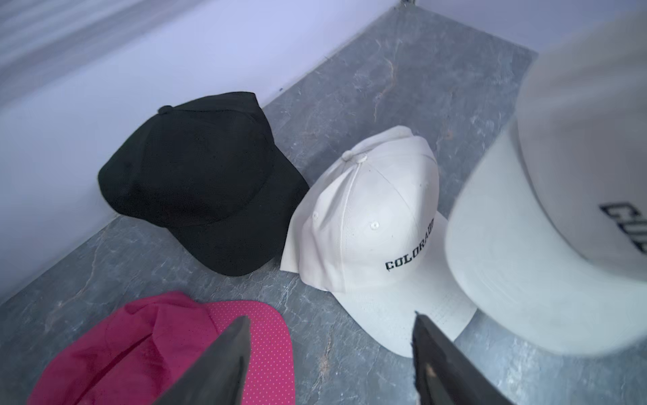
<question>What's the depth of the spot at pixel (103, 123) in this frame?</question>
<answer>Estimated at 312 millimeters.</answer>
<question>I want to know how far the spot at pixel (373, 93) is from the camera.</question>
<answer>Maybe 449 millimeters.</answer>
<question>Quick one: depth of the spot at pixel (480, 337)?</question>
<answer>Estimated at 264 millimeters.</answer>
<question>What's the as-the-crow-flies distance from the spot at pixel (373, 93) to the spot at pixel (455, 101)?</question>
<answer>Best guess: 154 millimeters.</answer>
